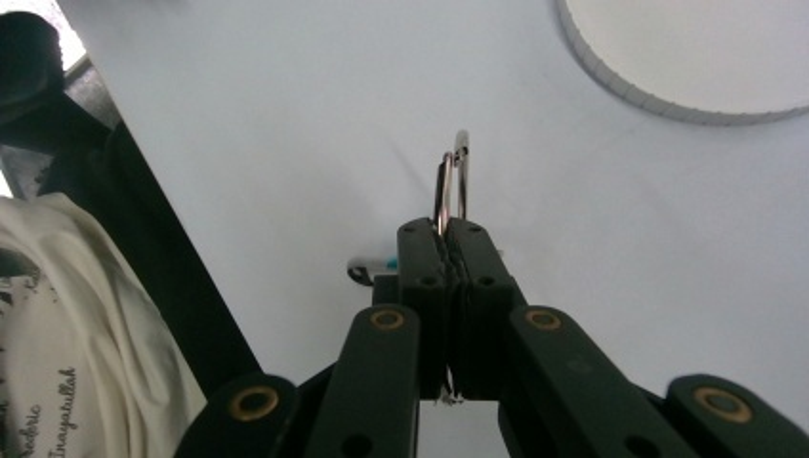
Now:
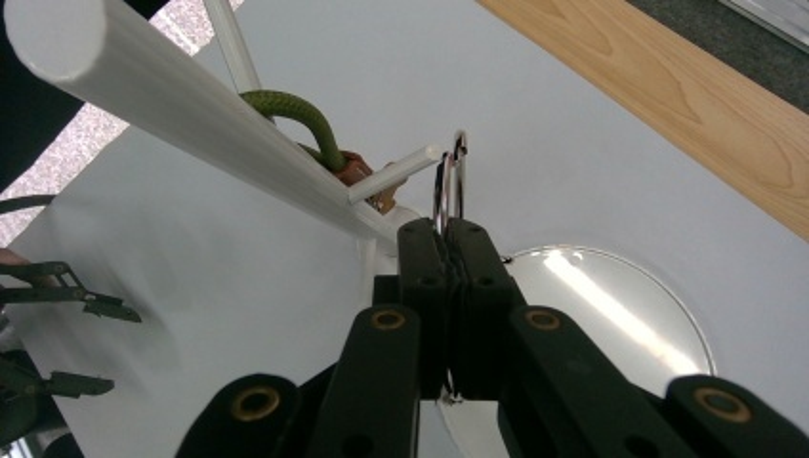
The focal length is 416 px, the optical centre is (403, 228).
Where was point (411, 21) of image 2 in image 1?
out of view
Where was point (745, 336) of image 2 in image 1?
out of view
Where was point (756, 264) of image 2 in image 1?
out of view
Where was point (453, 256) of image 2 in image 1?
on the gripper
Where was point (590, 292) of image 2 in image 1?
out of view
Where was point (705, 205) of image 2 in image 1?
out of view
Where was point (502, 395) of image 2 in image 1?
on the gripper
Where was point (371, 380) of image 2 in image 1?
on the gripper
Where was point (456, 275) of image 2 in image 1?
on the gripper
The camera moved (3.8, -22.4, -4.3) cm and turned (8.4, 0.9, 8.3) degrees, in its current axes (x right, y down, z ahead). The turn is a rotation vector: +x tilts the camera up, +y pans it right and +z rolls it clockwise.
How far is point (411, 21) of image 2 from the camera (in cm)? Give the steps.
Match in image 1: out of view, so can't triangulate
Depth ~ 34.9 cm
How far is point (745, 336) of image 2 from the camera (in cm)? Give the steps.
Match in image 1: out of view, so can't triangulate
Depth ~ 25.6 cm
